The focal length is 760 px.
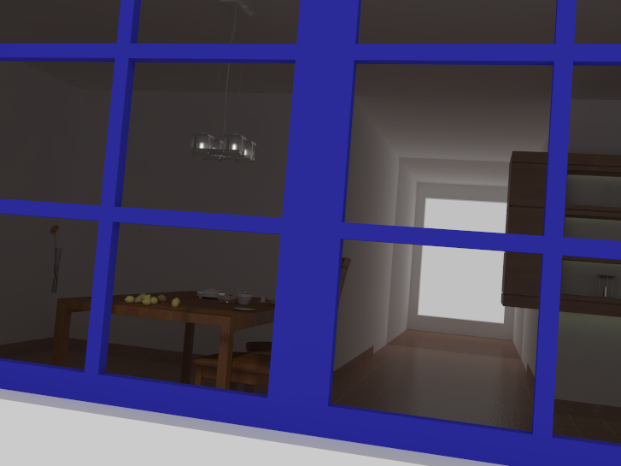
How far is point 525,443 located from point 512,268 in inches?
187

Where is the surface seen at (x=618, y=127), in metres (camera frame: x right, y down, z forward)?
(2.45, -0.84, 6.17)

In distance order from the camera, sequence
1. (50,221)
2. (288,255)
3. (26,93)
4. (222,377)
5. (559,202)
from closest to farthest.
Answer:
(559,202) → (288,255) → (222,377) → (26,93) → (50,221)

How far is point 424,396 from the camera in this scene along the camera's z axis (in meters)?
6.31

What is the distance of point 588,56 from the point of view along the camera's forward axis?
1.33 meters

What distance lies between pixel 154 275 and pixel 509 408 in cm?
327

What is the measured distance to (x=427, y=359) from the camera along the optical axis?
890 cm

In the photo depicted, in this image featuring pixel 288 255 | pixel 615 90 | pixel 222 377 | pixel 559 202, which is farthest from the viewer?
pixel 615 90

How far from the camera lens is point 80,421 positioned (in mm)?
1414

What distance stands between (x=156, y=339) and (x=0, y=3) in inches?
133

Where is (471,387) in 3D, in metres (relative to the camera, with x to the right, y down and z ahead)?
(1.45, 1.39, 7.03)

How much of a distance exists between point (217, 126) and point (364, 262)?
2117 millimetres

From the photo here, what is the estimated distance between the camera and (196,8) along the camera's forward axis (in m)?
4.56

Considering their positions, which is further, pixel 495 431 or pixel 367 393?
pixel 367 393

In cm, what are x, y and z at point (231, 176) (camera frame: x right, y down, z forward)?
(-72, -51, 686)

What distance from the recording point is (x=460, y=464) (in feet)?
4.27

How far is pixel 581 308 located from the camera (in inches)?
229

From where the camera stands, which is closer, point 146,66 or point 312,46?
point 312,46

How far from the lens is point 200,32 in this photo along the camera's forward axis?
5057 mm

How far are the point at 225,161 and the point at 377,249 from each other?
8.32 feet

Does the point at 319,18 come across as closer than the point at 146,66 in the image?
Yes

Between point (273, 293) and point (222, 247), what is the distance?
63 cm

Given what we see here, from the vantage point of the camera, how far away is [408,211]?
1199 cm
